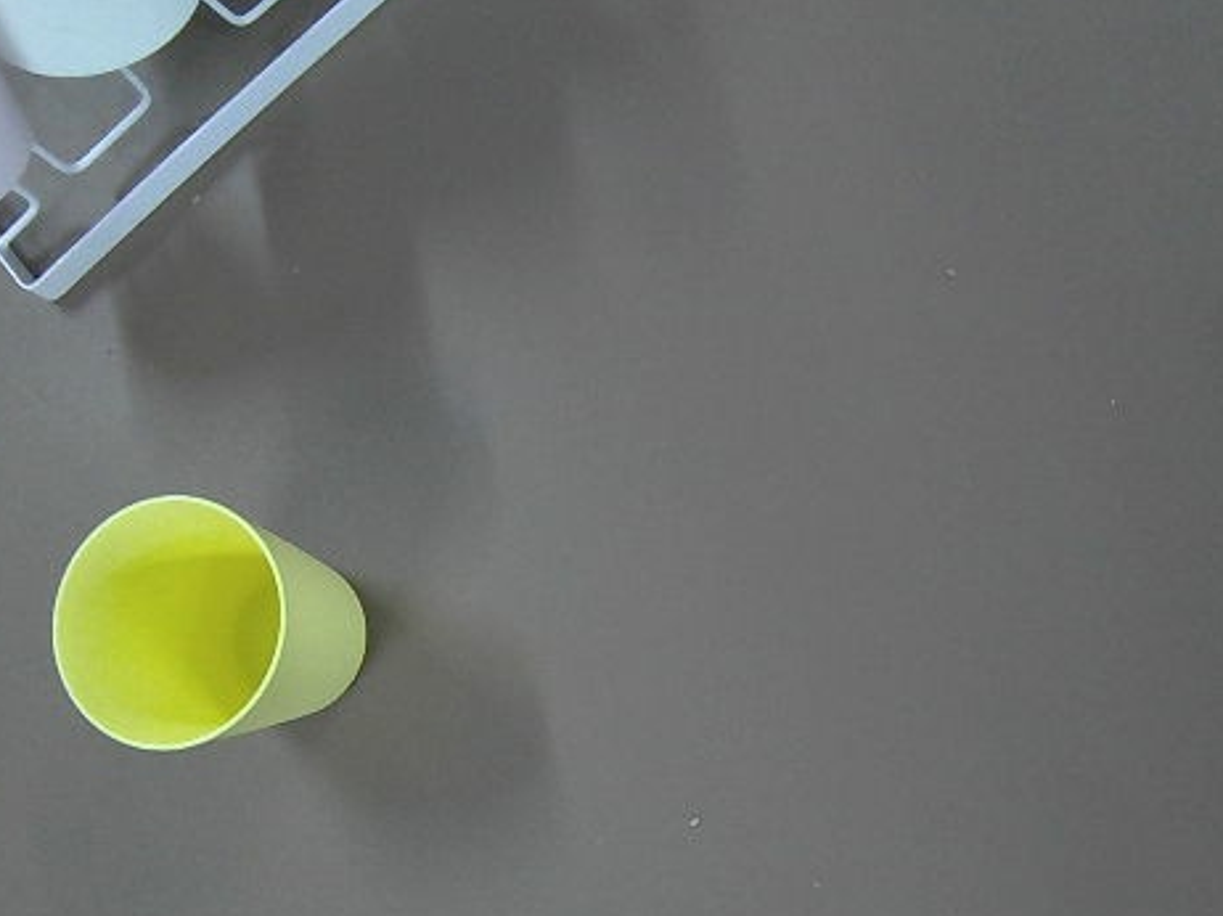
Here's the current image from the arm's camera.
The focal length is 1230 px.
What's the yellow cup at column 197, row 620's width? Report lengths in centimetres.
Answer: 9.4
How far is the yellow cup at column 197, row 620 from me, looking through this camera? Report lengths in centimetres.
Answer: 42.5
